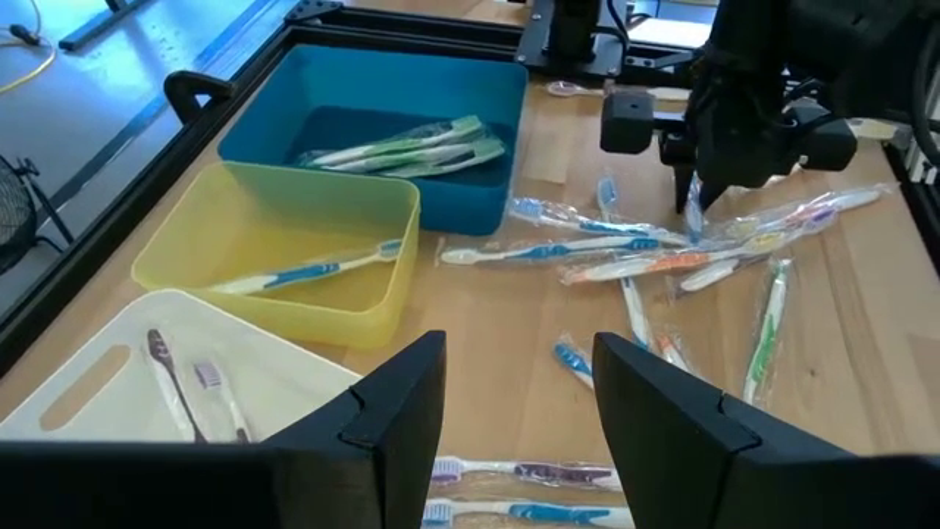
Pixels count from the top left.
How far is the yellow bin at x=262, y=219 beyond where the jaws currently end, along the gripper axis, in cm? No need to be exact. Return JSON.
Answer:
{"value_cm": 32}
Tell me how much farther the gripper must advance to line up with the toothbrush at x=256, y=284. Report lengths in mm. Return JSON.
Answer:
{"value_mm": 253}
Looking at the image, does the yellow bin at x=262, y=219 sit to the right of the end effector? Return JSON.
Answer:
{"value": false}
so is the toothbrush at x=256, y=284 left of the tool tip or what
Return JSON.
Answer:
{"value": true}
